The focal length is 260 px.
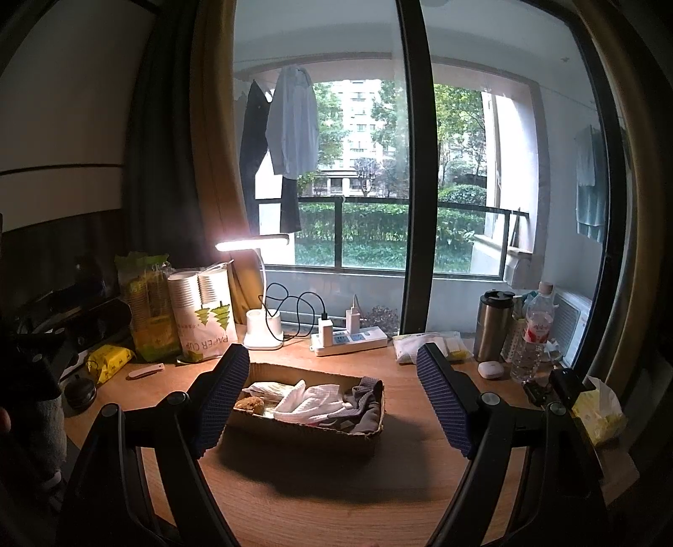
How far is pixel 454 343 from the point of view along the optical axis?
563 millimetres

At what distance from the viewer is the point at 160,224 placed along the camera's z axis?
1.967ft

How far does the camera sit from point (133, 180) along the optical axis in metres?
0.53

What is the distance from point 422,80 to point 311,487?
92.1 centimetres

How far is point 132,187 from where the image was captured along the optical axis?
21.07 inches

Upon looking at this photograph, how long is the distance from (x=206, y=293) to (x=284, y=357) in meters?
0.24

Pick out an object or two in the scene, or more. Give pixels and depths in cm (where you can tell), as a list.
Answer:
- water bottle [534,332]
- steel tumbler [492,324]: 50.3 cm
- brown sponge [248,404]: 35.4 cm
- shallow cardboard box [303,435]: 31.6 cm
- lit desk lamp [263,327]: 64.5 cm
- power strip [348,341]: 63.0 cm

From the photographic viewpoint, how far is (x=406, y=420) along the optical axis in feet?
1.29

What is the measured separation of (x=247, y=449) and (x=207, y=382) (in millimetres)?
343

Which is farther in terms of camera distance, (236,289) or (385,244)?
(385,244)

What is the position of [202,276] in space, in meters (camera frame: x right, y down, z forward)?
(-0.289, 0.004, 0.527)

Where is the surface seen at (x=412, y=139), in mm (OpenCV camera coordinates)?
(216, -366, 610)

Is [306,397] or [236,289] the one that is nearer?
[306,397]

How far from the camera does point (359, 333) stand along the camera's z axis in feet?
2.18

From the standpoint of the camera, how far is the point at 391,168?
0.73 meters

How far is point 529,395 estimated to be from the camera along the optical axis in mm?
371

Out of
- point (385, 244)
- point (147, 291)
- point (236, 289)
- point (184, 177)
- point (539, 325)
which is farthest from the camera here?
point (385, 244)

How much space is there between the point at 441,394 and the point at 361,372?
1.575 feet
